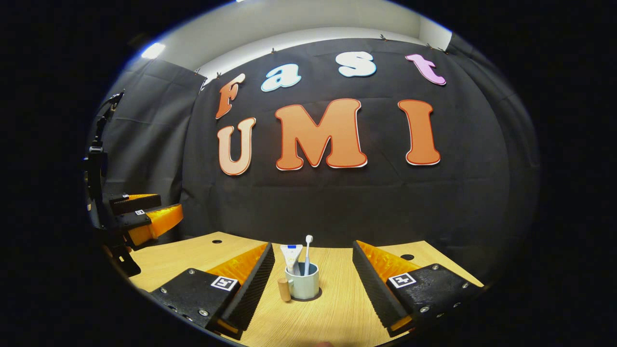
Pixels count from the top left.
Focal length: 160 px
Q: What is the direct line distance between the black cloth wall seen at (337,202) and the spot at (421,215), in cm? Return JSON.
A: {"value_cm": 33.9}
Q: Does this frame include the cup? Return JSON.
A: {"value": true}
